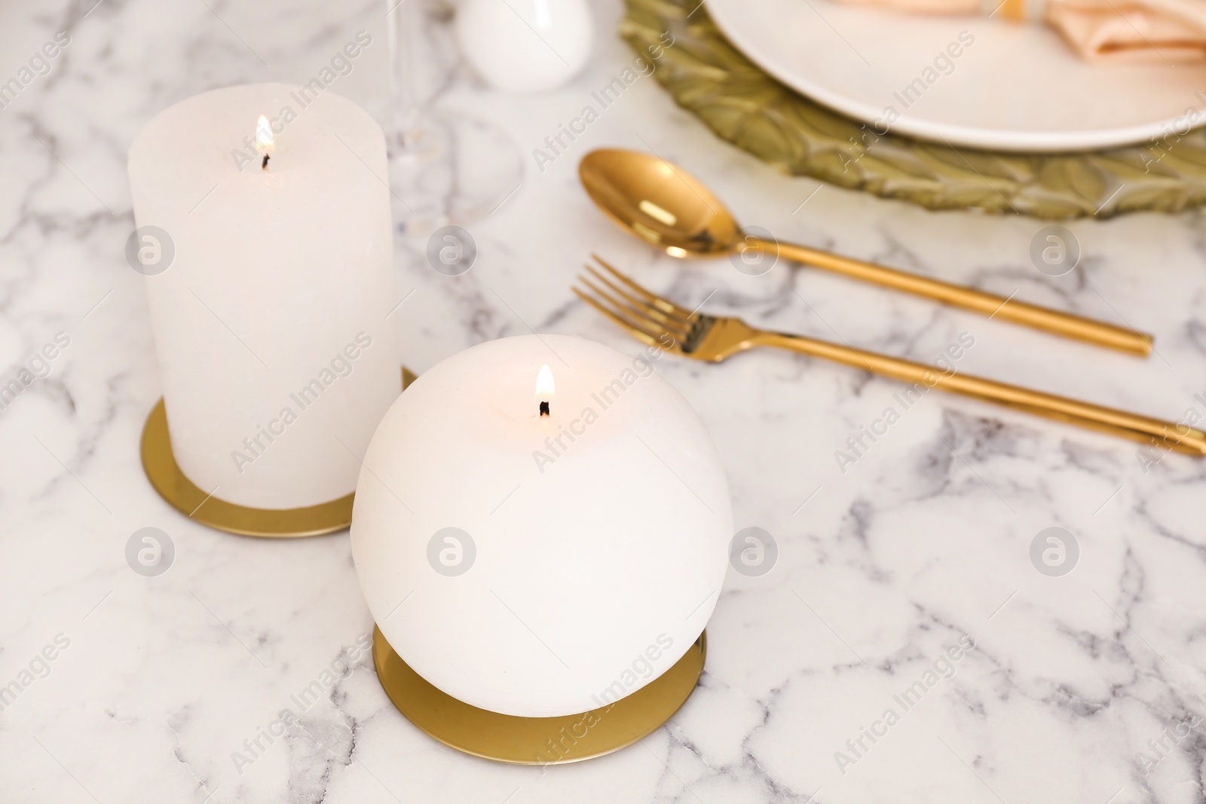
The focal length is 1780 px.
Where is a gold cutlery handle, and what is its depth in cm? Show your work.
Position in the image: (971, 299)
Edges: (747, 241), (1149, 346)
Size in the image = √((1149 − 747)² + (346 − 241)²) = 415 px
True size ≈ 13.7 cm
Distance = focal length × true size ÷ size in the image = 1780 × 13.7 ÷ 415 = 58.8 cm
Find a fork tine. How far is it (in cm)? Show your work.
Position in the image: (644, 307)
Edges: (583, 267), (687, 331)
Size in the image = √((687 − 583)² + (331 − 267)²) = 122 px
True size ≈ 4.0 cm
Distance = focal length × true size ÷ size in the image = 1780 × 4.0 ÷ 122 = 58.4 cm
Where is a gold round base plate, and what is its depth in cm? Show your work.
Position in the image: (537, 731)
Edges: (390, 699), (672, 713)
Size in the image = √((672 − 390)² + (713 − 699)²) = 282 px
True size ≈ 7.5 cm
Distance = focal length × true size ÷ size in the image = 1780 × 7.5 ÷ 282 = 47.3 cm
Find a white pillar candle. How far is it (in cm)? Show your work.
Position in the image: (270, 287)
Edges: (256, 84), (285, 508)
Size in the image = √((285 − 256)² + (508 − 84)²) = 425 px
True size ≈ 11.7 cm
Distance = focal length × true size ÷ size in the image = 1780 × 11.7 ÷ 425 = 49.0 cm
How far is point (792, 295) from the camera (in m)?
0.605
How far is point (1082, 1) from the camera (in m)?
0.675
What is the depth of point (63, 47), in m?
0.698
